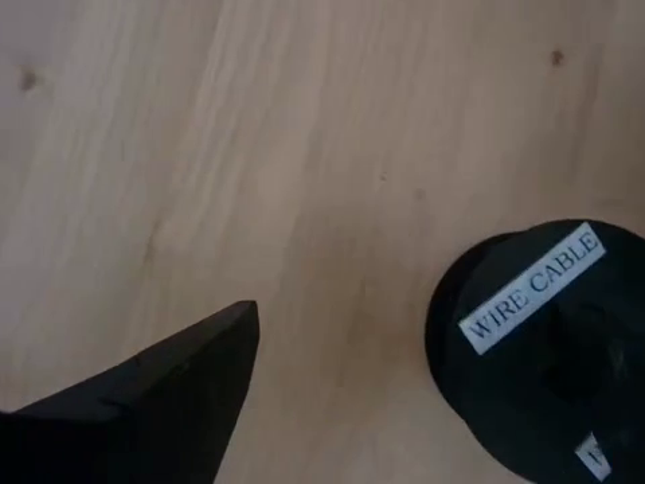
Input: Right or left: which way to slide the gripper toward the round black puck @ (567,316)?
A. left
B. right
Output: B.
Input: Can you tell how far the round black puck @ (567,316) is from the camera?
A. 8 inches
B. 4 inches
Output: B.
